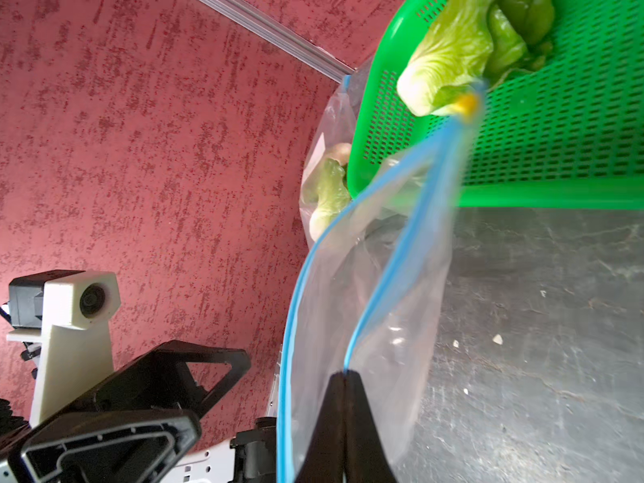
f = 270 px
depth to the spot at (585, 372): 7.8 inches
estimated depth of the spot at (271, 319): 29.4 inches
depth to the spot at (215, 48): 25.0 inches
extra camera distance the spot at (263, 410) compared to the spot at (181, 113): 5.8 inches
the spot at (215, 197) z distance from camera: 26.1 inches
